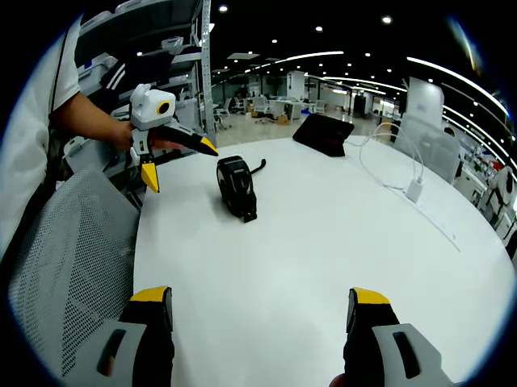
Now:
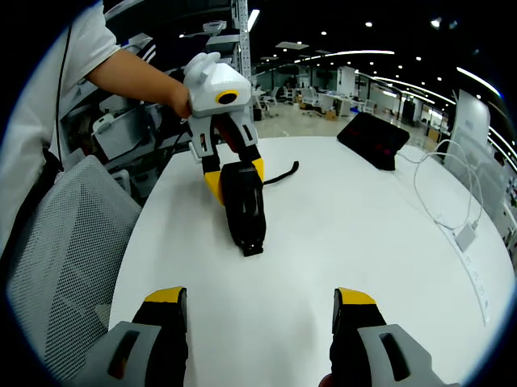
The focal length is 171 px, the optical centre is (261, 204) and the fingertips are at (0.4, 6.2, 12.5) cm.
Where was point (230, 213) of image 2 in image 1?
[229, 192]
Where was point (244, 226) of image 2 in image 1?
[240, 201]
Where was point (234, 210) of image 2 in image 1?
[231, 191]
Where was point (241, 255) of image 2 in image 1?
[241, 222]
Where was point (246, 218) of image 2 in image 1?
[243, 193]
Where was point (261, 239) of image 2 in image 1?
[254, 209]
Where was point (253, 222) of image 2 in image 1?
[247, 195]
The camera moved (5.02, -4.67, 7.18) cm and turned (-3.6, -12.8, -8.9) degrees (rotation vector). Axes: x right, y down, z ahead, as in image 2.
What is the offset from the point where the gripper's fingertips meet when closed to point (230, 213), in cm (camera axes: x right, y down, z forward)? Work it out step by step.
In image 1: (229, 192)
Lens distortion: small
With the camera's turn undone = (229, 192) rotated by (3.6, 12.8, 8.9) degrees = (270, 180)
Disparity in x = 270 − 230 = 40 px
Pixels from centre = 270 − 261 = 9 px
Depth = (focal length × move right − pixels from centre × move ahead) ÷ disparity = (171 × 5.02 − 9 × 7.18) ÷ 40 = (858.42 − 64.62) ÷ 40 = 793.8 ÷ 40 = 19.8 cm
Right of the camera = (x − centre x) × depth ÷ focal length = (230 − 261) × 19.8 ÷ 171 = -3.6 cm
Down from the camera = (y − centre y) × depth ÷ focal length = (213 − 204) × 19.8 ÷ 171 = 1.0 cm
Offset = (right, down, depth) − fingertips = (-3.6, 1.0, 19.8) − (0.4, 6.2, 12.5) = (-4.0, -5.2, 7.3) cm
If I closed now, would that point be between the fingertips? no
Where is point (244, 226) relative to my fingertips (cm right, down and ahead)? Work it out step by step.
In image 1: (240, 201)
Lens distortion: small
With the camera's turn undone = (240, 201) rotated by (3.6, 12.8, 8.9) degrees = (280, 190)
Disparity in x = 280 − 244 = 36 px
Pixels from centre = 280 − 261 = 19 px
Depth = (focal length × move right − pixels from centre × move ahead) ÷ disparity = (171 × 5.02 − 19 × 7.18) ÷ 36 = (858.42 − 136.42) ÷ 36 = 722 ÷ 36 = 20.1 cm
Right of the camera = (x − centre x) × depth ÷ focal length = (244 − 261) × 20.1 ÷ 171 = -2.0 cm
Down from the camera = (y − centre y) × depth ÷ focal length = (226 − 204) × 20.1 ÷ 171 = 2.6 cm
Offset = (right, down, depth) − fingertips = (-2.0, 2.6, 20.1) − (0.4, 6.2, 12.5) = (-2.4, -3.6, 7.6) cm
If I closed now, would that point be between the fingertips? no
